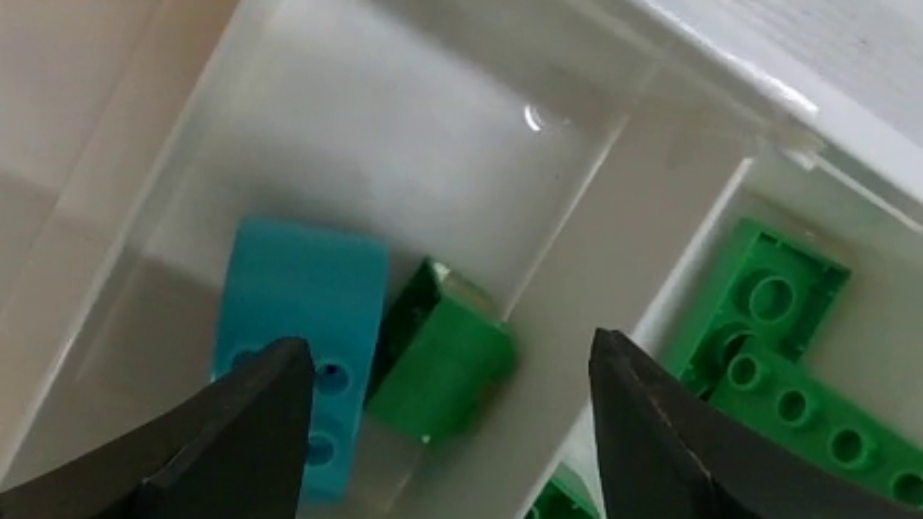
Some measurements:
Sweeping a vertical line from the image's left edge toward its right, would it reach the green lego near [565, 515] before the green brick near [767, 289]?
Yes

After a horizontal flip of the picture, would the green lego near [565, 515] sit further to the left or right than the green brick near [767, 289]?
Right

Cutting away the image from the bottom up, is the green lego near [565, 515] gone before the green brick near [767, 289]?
Yes

